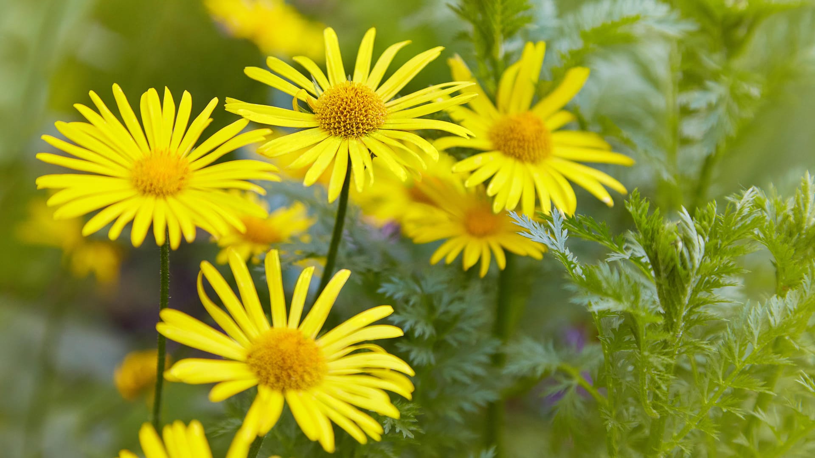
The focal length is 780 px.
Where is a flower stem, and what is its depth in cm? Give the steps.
Position in the image: (499, 358)
Edges: (496, 455), (509, 252)
Span in pixels = √((509 - 496)² + (455 - 252)²) = 203 px
Real span ≈ 5.3 cm
Distance = focal length · real span / span in pixels = 780 · 5.3 / 203 = 20.4 cm
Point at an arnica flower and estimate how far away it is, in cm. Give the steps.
Position in the image: (291, 355)
Edges: (166, 309), (408, 397)
Span in pixels = √((408 - 166)² + (397 - 309)²) = 258 px
Real span ≈ 4.7 cm
Distance = focal length · real span / span in pixels = 780 · 4.7 / 258 = 14.2 cm
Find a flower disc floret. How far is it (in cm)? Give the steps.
Position in the image: (287, 360)
Edges: (249, 350), (327, 371)
Span in pixels = √((327 - 249)² + (371 - 350)²) = 81 px
Real span ≈ 1.5 cm
Distance = focal length · real span / span in pixels = 780 · 1.5 / 81 = 14.4 cm
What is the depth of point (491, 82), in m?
0.192
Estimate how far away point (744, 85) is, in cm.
21.2
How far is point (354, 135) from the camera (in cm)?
16.1
